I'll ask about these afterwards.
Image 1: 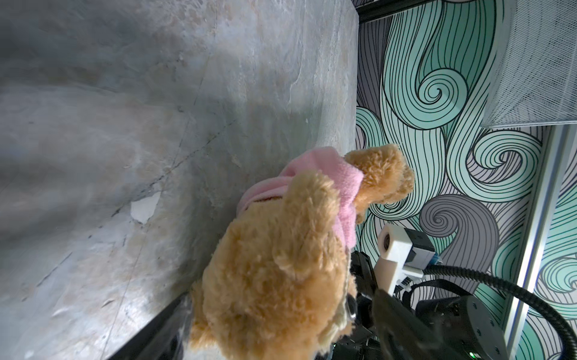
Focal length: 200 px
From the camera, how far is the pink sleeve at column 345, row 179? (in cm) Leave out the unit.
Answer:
15.5
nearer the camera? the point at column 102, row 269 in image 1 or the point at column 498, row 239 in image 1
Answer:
point at column 102, row 269 in image 1
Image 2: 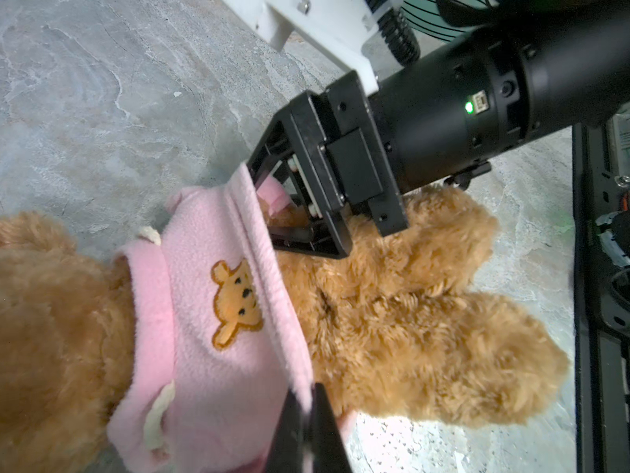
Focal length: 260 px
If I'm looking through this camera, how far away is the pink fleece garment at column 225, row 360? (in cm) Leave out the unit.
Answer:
9.9
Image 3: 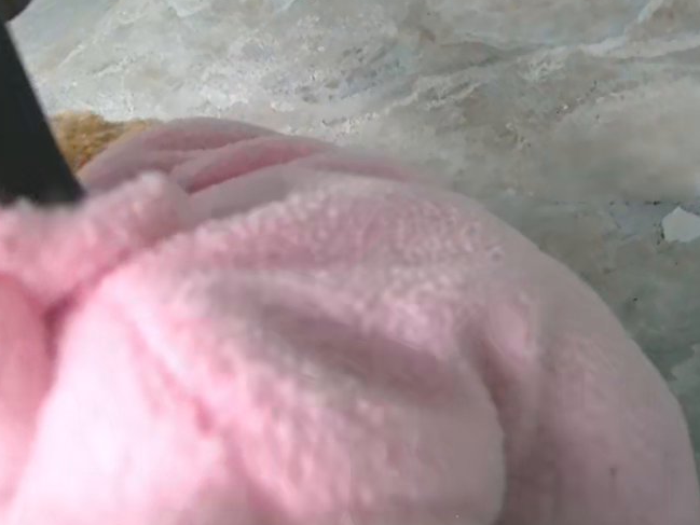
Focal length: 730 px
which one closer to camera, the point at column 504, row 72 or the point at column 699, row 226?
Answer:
point at column 699, row 226
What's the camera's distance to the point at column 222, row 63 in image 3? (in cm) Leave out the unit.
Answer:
44.8
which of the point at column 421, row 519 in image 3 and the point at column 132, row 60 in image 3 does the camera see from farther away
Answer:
point at column 132, row 60 in image 3
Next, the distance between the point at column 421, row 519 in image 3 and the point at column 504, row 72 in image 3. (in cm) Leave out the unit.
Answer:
31.5
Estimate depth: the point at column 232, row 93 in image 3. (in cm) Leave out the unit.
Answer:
42.5
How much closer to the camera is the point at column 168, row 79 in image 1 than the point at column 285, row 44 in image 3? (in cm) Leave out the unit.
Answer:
29.6
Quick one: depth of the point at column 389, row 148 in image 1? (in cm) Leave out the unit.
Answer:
17.6
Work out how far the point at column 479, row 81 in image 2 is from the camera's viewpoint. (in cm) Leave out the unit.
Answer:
11.4
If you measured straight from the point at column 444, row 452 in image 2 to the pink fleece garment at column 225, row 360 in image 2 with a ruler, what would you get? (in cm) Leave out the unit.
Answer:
18.8
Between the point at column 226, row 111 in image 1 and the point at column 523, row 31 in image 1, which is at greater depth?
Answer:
point at column 523, row 31 in image 1
